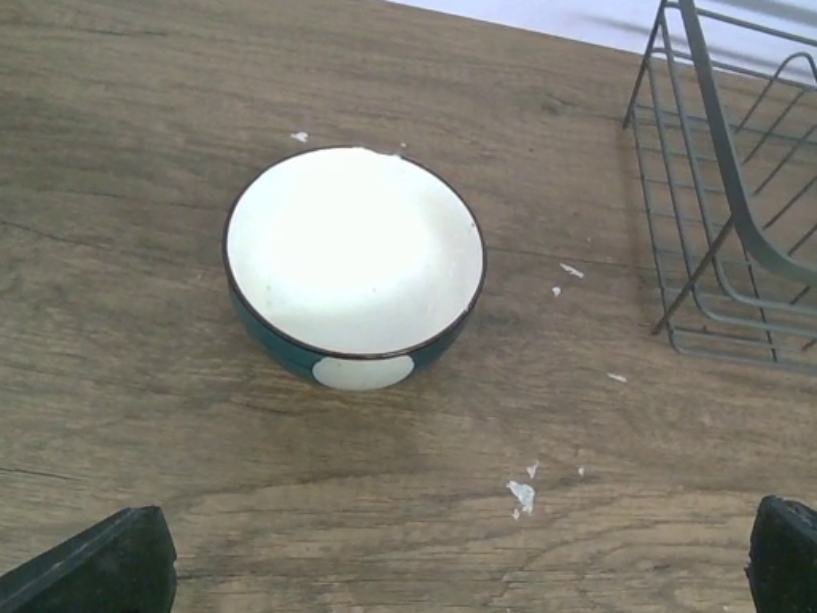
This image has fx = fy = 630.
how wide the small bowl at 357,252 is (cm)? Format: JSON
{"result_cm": 11.4}
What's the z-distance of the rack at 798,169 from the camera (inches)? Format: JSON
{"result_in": 18.4}
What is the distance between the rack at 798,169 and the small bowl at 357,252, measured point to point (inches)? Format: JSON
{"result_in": 13.8}
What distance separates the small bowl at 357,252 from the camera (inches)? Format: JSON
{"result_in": 12.6}
